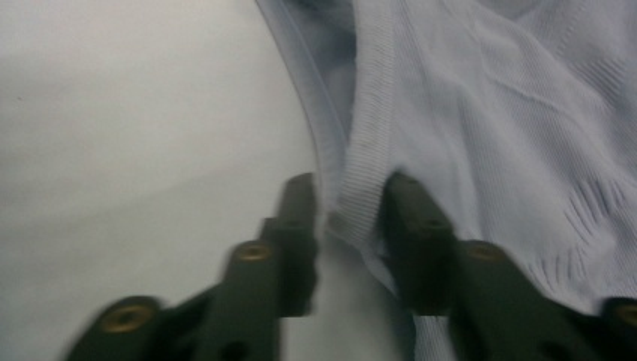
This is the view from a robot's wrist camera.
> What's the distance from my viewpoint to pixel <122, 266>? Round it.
Estimated at 12 centimeters.
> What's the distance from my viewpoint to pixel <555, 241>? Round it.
Estimated at 15 centimeters.
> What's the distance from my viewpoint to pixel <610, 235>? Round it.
Estimated at 17 centimeters.
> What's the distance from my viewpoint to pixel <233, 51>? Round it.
Estimated at 17 centimeters.
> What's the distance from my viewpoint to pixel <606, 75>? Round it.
Estimated at 21 centimeters.
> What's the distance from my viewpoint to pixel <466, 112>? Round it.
Estimated at 17 centimeters.
